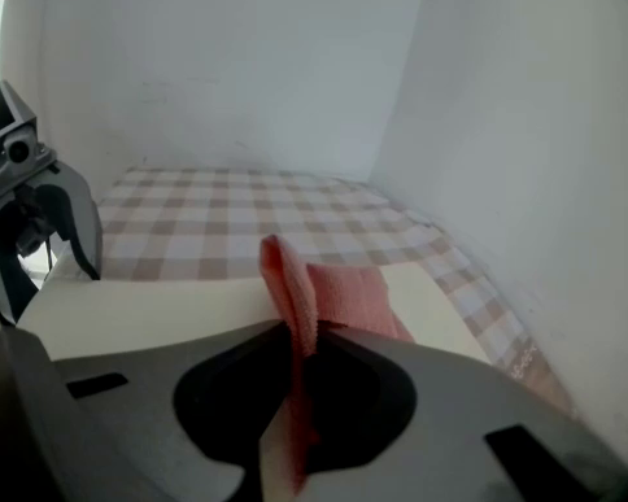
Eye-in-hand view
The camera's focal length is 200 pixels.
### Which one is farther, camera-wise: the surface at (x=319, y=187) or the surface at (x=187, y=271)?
the surface at (x=319, y=187)

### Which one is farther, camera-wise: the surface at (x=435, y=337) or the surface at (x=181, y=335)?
the surface at (x=435, y=337)

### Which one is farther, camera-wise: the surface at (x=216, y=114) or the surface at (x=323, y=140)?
the surface at (x=323, y=140)

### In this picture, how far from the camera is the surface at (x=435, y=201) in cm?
42 cm

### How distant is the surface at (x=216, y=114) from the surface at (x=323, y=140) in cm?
29 cm

